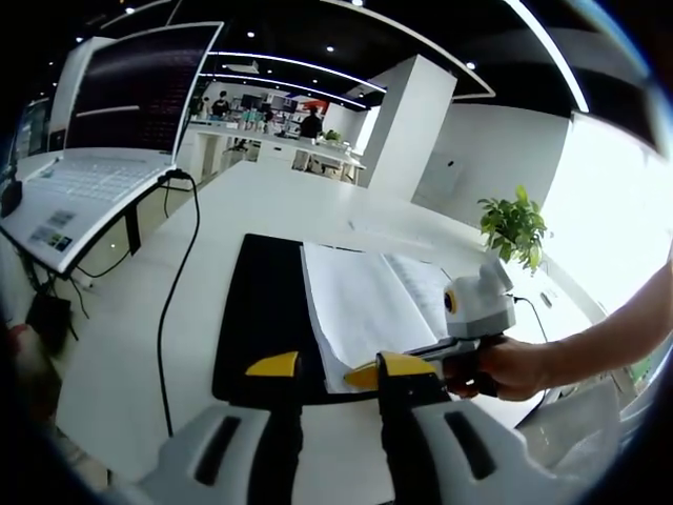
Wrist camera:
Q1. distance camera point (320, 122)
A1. Approximately 4.114 metres

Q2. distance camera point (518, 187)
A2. Approximately 0.759 metres

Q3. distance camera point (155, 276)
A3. Approximately 0.233 metres

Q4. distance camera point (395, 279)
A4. Approximately 0.413 metres

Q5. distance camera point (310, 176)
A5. Approximately 1.020 metres

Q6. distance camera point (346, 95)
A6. Approximately 5.634 metres

